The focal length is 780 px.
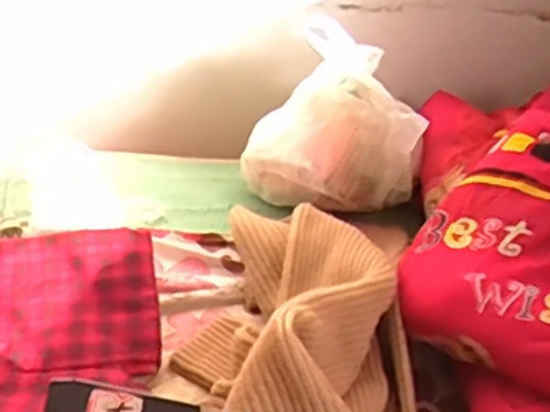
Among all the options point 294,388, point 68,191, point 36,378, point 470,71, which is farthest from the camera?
point 470,71

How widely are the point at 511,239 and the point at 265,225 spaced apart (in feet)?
0.935

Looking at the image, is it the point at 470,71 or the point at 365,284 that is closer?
the point at 365,284

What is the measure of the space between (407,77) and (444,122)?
36.7 centimetres

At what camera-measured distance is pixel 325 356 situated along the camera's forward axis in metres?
0.718

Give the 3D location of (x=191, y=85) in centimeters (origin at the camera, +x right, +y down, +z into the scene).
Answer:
(-14.4, -20.9, 133.6)

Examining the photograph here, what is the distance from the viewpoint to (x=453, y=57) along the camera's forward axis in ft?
4.477

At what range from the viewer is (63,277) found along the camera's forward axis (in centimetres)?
84.4

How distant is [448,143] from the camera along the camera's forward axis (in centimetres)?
107.1

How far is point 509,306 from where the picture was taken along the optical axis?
735 mm

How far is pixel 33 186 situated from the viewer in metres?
0.977

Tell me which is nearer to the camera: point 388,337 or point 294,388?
point 294,388

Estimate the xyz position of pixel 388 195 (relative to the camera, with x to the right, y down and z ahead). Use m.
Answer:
(0.149, -0.014, 1.022)

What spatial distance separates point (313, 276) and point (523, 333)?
236 millimetres

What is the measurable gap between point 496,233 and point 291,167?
29.2 cm

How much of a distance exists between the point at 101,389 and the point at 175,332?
52.5cm

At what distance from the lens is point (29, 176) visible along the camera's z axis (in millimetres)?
989

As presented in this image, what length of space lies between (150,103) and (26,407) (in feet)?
2.451

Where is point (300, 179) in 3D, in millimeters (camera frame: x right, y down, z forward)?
(33, -34, 990)

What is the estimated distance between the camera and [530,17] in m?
1.226

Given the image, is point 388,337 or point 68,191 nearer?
point 388,337

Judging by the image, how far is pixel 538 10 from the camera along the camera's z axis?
1.196 metres

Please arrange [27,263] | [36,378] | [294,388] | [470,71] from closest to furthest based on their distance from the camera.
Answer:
[294,388]
[36,378]
[27,263]
[470,71]
